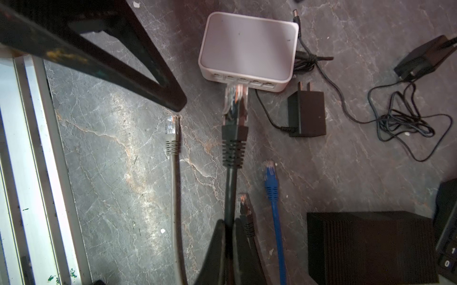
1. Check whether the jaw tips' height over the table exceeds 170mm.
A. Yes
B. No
B
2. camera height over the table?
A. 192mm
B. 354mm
A
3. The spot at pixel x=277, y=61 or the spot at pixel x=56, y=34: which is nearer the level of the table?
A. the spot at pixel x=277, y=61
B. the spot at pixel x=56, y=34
A
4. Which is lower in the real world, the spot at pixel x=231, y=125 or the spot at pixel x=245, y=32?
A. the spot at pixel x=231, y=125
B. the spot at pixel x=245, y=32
B
